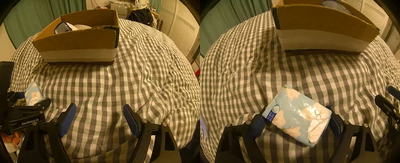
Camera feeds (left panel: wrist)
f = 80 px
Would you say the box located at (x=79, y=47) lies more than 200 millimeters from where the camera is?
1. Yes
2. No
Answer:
2.
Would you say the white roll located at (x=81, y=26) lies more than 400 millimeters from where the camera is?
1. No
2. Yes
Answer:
1.
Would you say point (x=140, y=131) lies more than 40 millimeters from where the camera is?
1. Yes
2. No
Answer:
1.
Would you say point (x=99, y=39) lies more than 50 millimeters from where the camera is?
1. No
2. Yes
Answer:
2.
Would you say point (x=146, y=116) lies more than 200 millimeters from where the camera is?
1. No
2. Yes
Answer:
1.
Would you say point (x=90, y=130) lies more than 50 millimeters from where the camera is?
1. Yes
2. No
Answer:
1.
